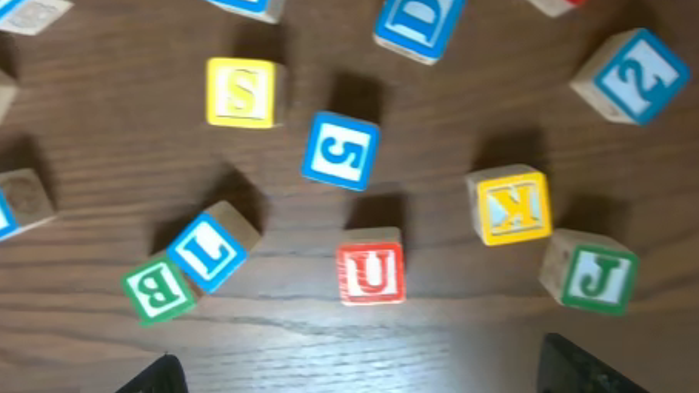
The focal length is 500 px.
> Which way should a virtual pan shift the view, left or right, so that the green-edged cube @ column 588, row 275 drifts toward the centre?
right
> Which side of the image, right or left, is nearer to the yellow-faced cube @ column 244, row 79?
left
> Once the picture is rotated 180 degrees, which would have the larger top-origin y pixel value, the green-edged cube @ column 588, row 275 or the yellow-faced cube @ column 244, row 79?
the yellow-faced cube
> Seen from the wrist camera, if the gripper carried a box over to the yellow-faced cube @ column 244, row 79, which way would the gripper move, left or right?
left
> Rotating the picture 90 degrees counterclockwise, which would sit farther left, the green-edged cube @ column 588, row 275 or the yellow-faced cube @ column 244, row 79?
the yellow-faced cube
